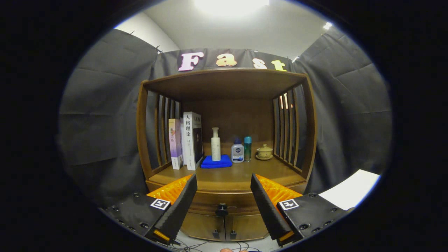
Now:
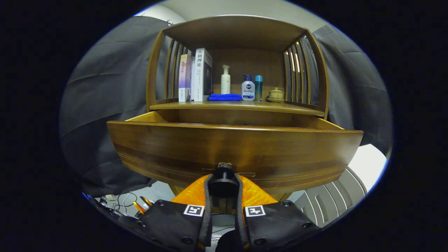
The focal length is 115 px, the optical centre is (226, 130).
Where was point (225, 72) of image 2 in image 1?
[215, 135]
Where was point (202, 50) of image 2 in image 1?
[189, 115]
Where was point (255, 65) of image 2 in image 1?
[244, 117]
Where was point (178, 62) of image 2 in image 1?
[166, 122]
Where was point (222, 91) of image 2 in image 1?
[213, 155]
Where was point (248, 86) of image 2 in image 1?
[238, 149]
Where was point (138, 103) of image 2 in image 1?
[131, 150]
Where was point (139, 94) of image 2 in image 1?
[131, 141]
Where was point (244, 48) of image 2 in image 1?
[232, 100]
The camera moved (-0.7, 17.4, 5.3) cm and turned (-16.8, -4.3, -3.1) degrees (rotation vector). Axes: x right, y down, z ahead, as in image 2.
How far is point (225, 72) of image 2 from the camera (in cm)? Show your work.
Match in image 1: (215, 135)
Lens distortion: too large to triangulate
Depth ≈ 46.9 cm
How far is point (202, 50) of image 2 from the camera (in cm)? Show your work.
Match in image 1: (189, 115)
Lens distortion: too large to triangulate
Depth ≈ 34.2 cm
